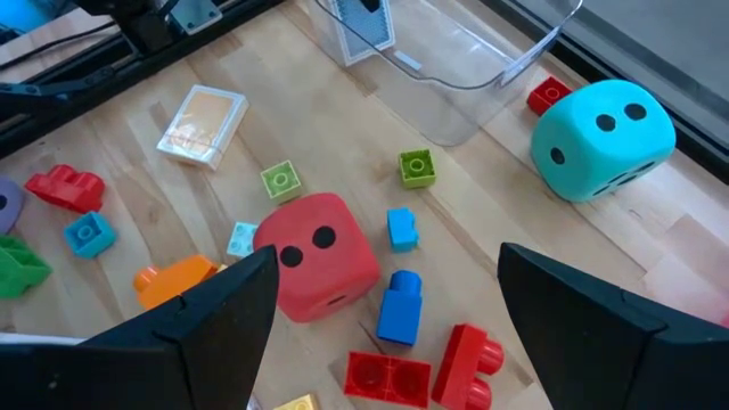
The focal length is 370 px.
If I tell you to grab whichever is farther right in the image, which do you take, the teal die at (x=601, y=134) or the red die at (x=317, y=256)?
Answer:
the teal die
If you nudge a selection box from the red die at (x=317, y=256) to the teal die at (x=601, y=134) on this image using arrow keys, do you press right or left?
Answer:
right
